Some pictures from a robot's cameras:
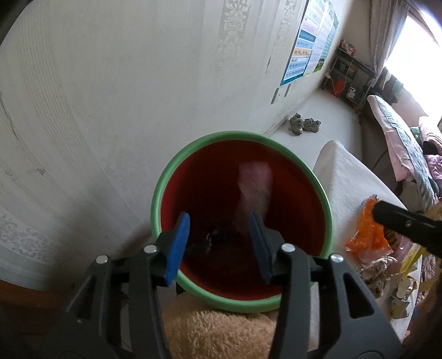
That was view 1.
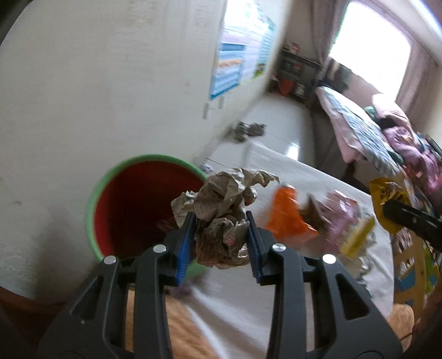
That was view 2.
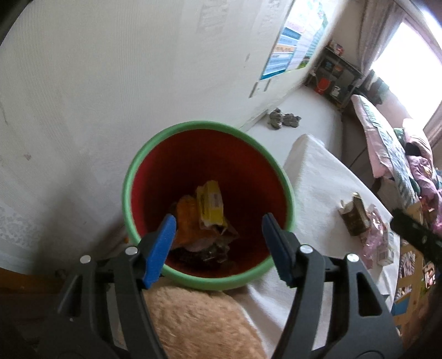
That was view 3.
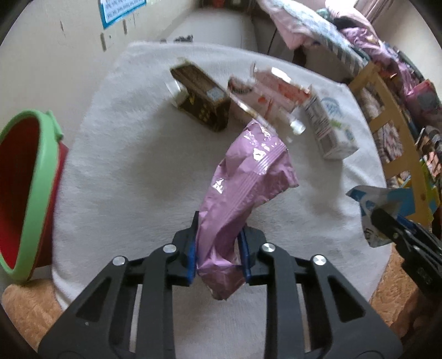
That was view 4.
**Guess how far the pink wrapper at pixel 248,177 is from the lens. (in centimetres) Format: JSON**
{"value_cm": 9}

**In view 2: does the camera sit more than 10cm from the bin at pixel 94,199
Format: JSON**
{"value": true}

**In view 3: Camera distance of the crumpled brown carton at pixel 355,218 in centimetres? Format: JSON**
{"value_cm": 26}

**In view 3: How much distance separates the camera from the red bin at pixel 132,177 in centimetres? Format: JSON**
{"value_cm": 21}

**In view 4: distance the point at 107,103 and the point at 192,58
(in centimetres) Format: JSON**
{"value_cm": 15}

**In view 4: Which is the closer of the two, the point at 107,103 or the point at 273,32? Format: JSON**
{"value": "point at 107,103"}

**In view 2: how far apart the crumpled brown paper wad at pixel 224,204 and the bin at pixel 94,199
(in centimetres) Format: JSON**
{"value_cm": 26}

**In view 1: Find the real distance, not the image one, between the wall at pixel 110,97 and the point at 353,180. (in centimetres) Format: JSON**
{"value_cm": 47}

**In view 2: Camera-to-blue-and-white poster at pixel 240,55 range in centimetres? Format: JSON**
{"value_cm": 81}

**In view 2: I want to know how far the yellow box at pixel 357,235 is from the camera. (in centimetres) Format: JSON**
{"value_cm": 23}

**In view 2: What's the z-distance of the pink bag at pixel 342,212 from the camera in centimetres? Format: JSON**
{"value_cm": 26}

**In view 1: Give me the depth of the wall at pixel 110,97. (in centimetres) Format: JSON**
{"value_cm": 17}

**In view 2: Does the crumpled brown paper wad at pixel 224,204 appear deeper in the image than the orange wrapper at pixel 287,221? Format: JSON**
{"value": false}

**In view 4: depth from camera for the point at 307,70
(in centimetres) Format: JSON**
{"value_cm": 29}

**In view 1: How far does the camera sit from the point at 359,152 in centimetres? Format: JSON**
{"value_cm": 113}

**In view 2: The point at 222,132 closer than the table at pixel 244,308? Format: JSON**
{"value": false}

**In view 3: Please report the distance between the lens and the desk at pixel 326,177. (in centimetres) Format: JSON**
{"value_cm": 33}

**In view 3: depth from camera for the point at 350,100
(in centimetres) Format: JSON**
{"value_cm": 177}

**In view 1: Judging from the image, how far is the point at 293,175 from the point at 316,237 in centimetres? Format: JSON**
{"value_cm": 11}

